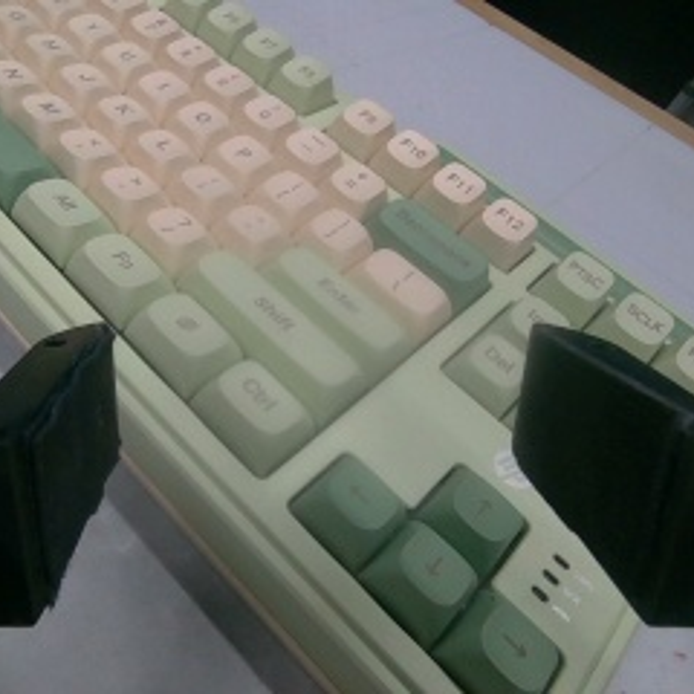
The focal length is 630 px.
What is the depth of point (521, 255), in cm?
18.8
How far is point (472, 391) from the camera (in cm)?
15.5
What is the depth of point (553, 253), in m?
0.20
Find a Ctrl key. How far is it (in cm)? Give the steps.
Location: (258, 417)
Endpoints: (219, 377), (290, 453)
Size in the image = sqrt((290 - 219)^2 + (453 - 377)^2) = 104 px
Real size: about 2.2 cm
Depth = focal length * real size / size in the image = 630 * 2.2 / 104 = 13.3 cm
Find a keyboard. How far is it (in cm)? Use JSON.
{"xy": [143, 166], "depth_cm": 17.7}
